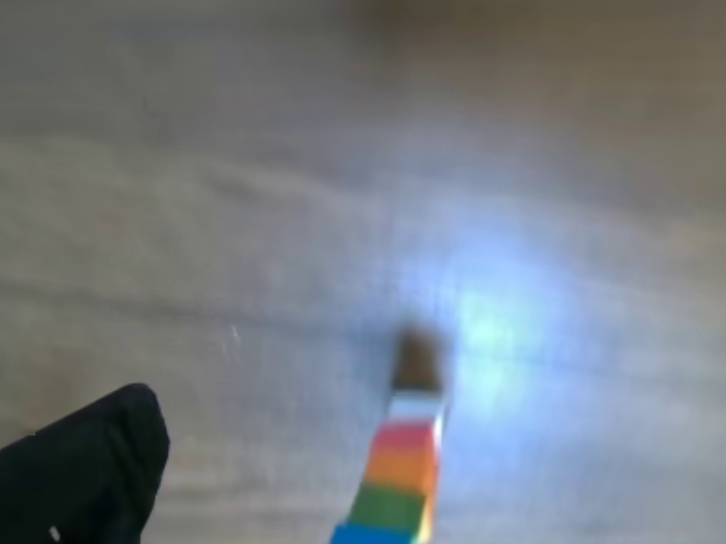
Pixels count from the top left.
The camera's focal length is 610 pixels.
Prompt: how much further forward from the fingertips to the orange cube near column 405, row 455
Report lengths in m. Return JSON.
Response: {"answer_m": 0.106}

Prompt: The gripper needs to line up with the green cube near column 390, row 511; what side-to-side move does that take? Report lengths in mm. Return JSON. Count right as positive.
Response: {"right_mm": -24}

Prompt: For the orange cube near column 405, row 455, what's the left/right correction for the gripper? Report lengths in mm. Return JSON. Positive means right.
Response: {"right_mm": -21}

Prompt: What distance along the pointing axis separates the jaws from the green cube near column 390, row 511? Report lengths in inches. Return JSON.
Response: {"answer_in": 2.9}

